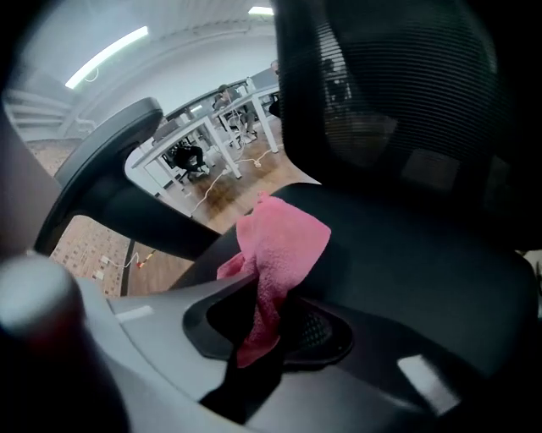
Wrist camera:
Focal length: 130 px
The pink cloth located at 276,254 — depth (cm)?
About 9.9 centimetres
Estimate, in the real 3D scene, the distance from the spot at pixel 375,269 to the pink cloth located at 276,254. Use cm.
About 8.9 centimetres
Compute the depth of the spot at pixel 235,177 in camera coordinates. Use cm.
About 143.5 centimetres
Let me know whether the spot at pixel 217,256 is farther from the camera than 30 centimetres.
No
